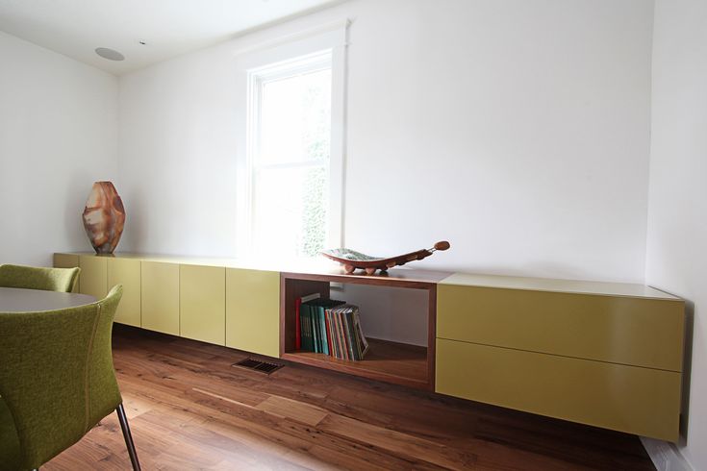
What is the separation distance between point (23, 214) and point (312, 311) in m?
3.07

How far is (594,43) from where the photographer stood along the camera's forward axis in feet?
6.38

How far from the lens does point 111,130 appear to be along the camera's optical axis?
396 centimetres

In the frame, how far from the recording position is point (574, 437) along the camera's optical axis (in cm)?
178

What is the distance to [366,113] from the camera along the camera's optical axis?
258 cm

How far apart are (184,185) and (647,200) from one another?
364 centimetres

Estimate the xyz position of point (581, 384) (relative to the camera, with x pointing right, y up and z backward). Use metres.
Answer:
(0.98, -0.64, -1.52)

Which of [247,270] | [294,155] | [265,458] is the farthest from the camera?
[294,155]

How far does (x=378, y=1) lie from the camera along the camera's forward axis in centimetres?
252

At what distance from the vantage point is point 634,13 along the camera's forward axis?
186cm

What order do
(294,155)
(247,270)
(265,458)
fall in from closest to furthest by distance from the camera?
(265,458) < (247,270) < (294,155)

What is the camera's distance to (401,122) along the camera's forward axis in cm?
246

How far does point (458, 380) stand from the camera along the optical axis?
175cm

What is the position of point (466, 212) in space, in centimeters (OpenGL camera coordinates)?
(72, 14, -226)

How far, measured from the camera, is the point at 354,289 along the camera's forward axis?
2615 mm

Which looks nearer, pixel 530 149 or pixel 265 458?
pixel 265 458

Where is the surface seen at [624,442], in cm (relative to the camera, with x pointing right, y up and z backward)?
(132, -101, -172)

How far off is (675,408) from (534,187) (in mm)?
1201

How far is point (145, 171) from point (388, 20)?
9.55 feet

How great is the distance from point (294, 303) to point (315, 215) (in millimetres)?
828

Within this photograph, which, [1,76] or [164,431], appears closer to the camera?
[164,431]

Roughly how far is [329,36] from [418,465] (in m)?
2.81

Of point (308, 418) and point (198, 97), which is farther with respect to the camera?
point (198, 97)
